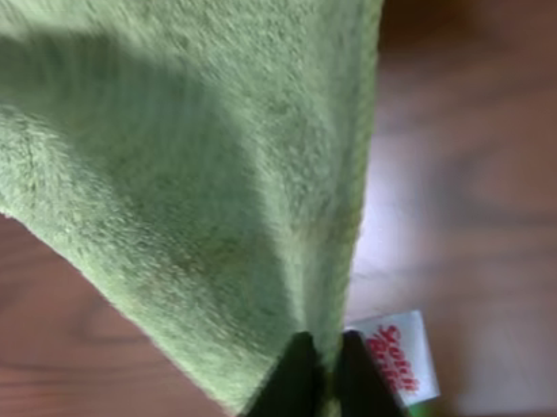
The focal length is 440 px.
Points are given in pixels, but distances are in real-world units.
the point at (382, 106)–the point at (72, 322) distance ... 23cm
the point at (21, 58) depth (from camera) ... 18cm
the point at (461, 45) or the point at (72, 322) nearer camera ... the point at (461, 45)
the point at (382, 106)/the point at (427, 237) closer to camera ... the point at (382, 106)
